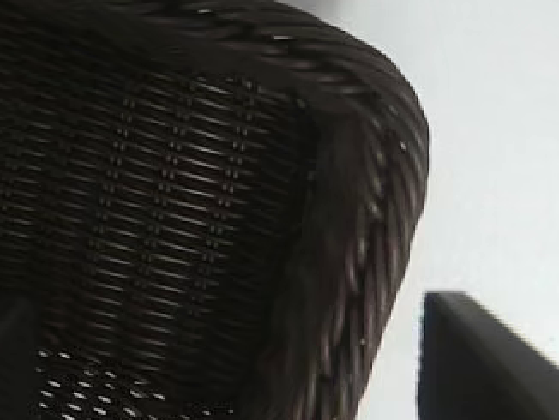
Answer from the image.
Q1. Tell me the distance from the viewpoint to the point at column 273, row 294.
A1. Estimated at 32 centimetres.

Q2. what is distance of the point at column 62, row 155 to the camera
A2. I'd say 33 centimetres.

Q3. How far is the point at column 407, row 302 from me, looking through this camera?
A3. 32 centimetres, roughly.

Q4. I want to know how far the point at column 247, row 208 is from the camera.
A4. Estimated at 32 centimetres.

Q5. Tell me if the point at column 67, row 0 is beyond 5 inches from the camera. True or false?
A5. True.

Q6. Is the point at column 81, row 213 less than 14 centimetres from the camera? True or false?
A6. False.

